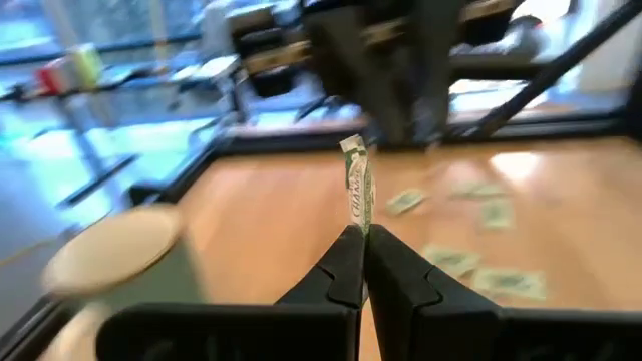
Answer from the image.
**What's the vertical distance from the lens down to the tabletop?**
0.258 meters

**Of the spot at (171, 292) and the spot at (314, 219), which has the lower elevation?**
the spot at (314, 219)

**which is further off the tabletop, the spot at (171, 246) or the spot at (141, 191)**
the spot at (171, 246)

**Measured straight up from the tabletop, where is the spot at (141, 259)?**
0.115 meters

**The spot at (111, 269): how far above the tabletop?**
0.116 meters

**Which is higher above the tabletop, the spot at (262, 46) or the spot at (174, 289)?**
the spot at (262, 46)

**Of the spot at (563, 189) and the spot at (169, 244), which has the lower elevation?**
the spot at (563, 189)

